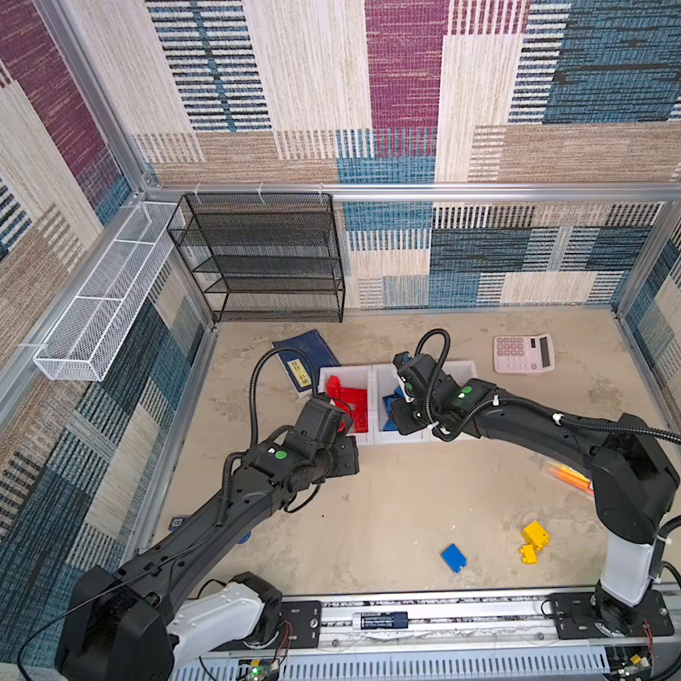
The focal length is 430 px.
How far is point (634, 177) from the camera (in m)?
0.96
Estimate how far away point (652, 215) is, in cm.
104.5
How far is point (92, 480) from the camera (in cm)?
79.5
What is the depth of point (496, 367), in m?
1.09
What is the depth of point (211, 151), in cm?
89.5
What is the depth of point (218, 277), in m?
1.13
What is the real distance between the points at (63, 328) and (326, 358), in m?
0.55
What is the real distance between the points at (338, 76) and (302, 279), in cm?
51.7
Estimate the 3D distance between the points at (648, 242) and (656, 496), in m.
0.80
